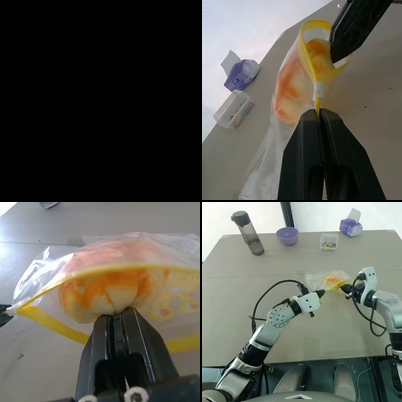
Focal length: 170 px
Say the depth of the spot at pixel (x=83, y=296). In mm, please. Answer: 86 mm
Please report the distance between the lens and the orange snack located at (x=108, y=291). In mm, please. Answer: 82 mm
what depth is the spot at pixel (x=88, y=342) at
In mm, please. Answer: 71 mm
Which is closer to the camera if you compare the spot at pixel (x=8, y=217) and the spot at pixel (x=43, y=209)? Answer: the spot at pixel (x=43, y=209)
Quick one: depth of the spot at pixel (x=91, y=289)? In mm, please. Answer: 83 mm
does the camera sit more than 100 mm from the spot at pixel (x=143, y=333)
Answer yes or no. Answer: no
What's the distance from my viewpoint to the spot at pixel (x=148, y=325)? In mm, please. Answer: 70 mm
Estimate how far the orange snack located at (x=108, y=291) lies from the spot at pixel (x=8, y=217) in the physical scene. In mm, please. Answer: 744 mm
